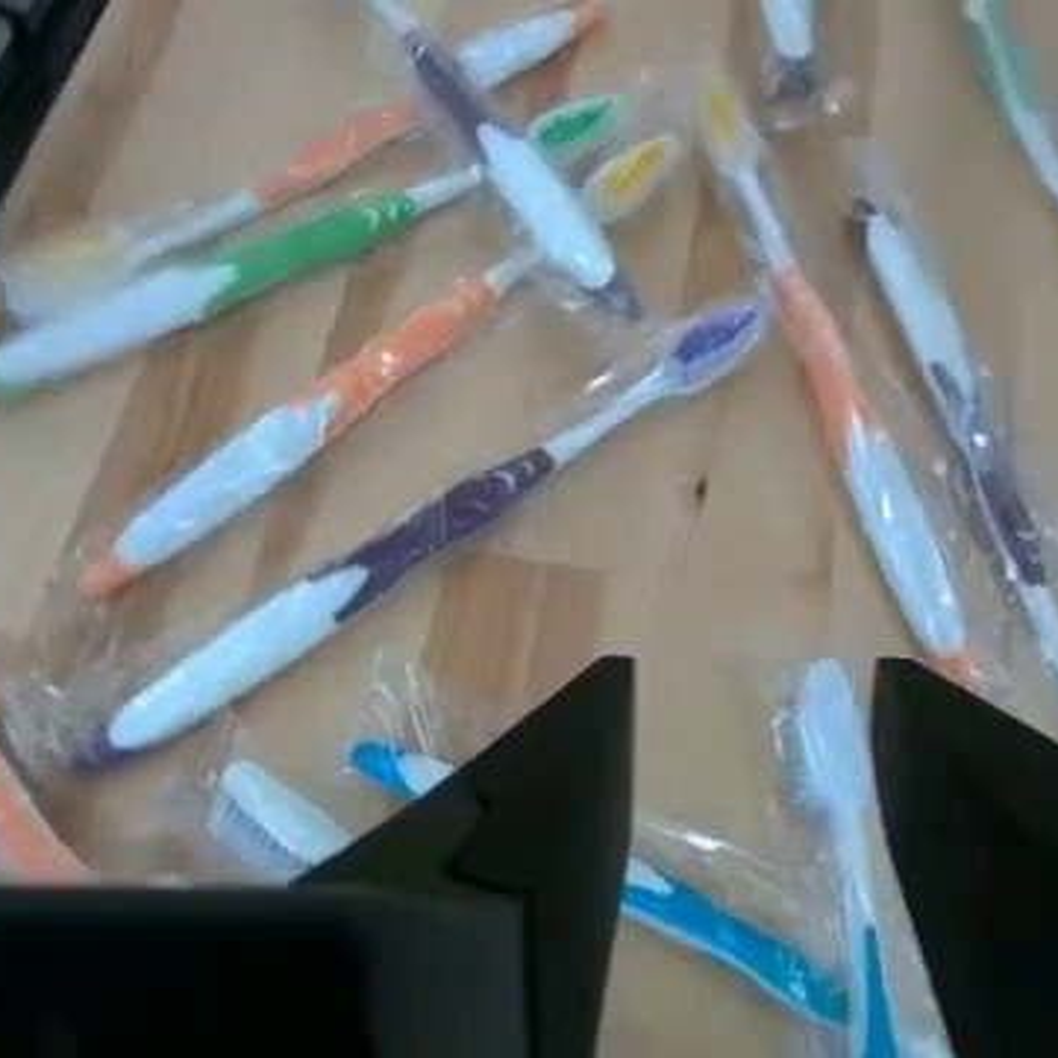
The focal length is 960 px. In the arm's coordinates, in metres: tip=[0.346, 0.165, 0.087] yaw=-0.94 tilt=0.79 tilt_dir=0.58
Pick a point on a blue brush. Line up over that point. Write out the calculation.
Blue brush: pixel (709, 918)
Going straight down, the gripper lands at: (691, 819)
Offset right in the picture: about 0.004 m
Offset up in the picture: about -0.020 m
Picture right, in the arm's axes = (cos(yaw), sin(yaw)) = (cos(-0.94), sin(-0.94)) = (0.590, -0.808)
Picture up, in the arm's axes = (-sin(yaw), cos(yaw)) = (0.808, 0.590)
Move = offset right * picture right + offset up * picture up = 0.004 * (0.590, -0.808) + (-0.020) * (0.808, 0.590) = (-0.014, -0.015) m
New position = tip + move = (0.346, 0.165) + (-0.014, -0.015) = (0.332, 0.150) m
Distance to move = sqrt((-0.014)^2 + (-0.015)^2) = 0.021 m
Lined up before moving (within 0.02 m)? 0.021 >= 0.02, so no
